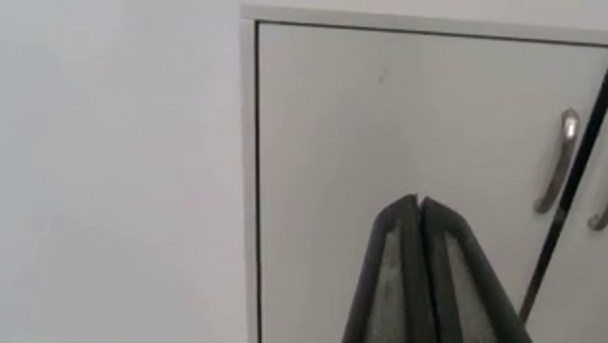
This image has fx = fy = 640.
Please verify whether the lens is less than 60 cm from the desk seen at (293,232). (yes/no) I can't spot any desk.
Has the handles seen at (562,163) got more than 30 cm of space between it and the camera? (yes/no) Yes.
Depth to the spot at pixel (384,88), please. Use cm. 39.6 cm.
